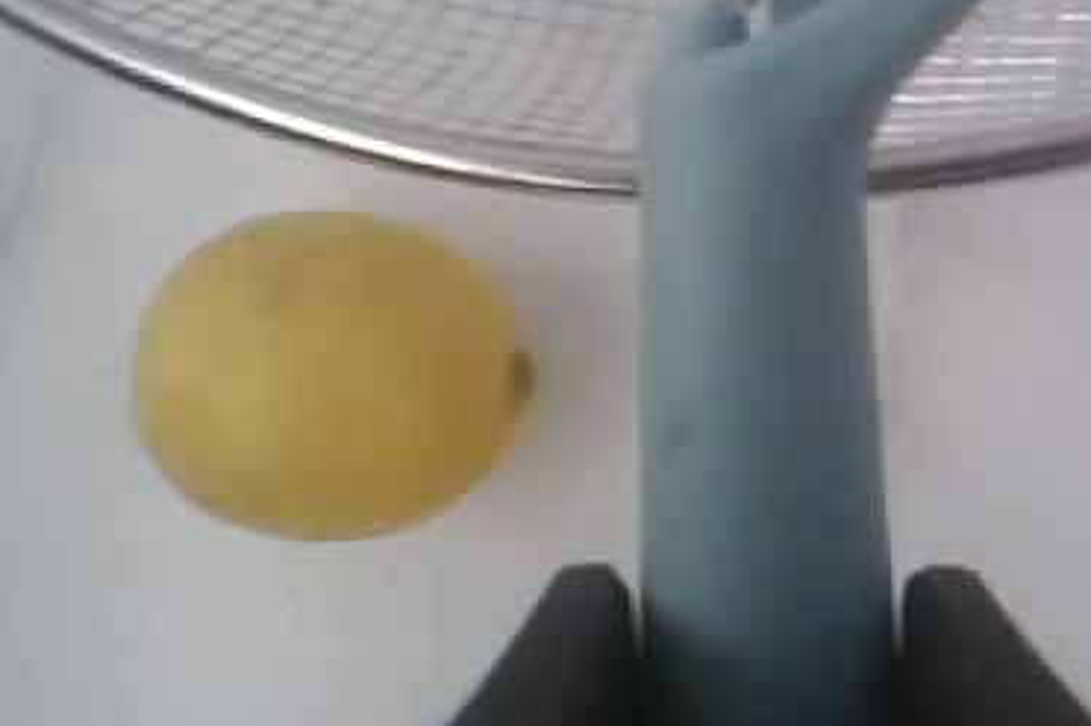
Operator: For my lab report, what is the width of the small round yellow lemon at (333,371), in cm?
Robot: 6.5 centimeters
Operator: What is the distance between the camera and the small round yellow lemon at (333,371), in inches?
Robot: 9.1 inches
